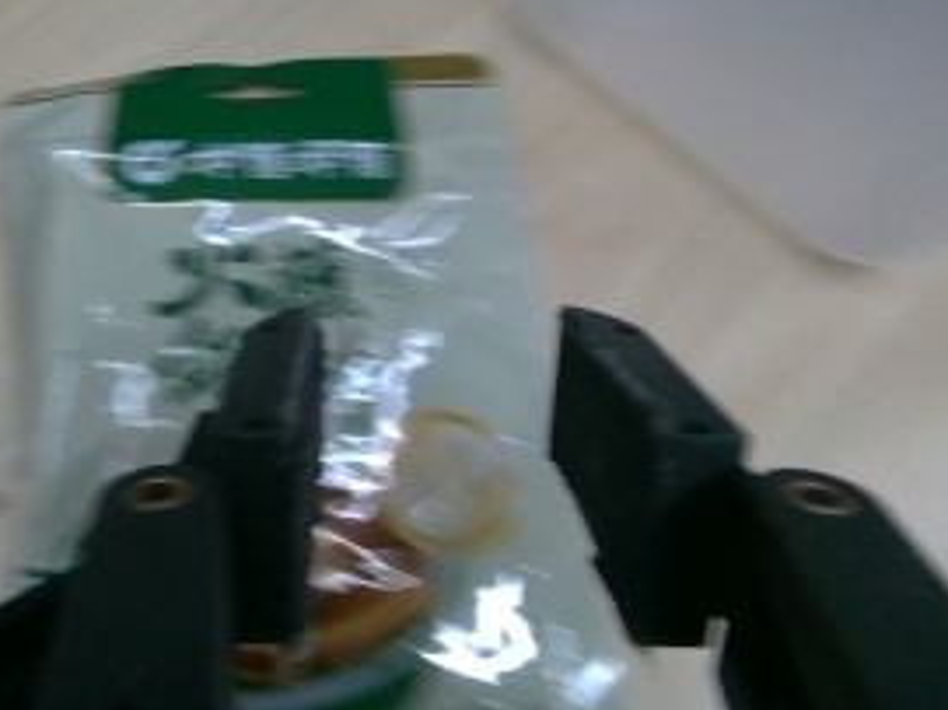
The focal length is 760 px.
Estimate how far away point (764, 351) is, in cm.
17.6
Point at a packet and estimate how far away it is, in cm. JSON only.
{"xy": [229, 194], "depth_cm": 19.0}
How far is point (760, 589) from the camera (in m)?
0.066
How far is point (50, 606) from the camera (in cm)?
6.3
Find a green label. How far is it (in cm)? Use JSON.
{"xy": [267, 131], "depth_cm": 19.8}
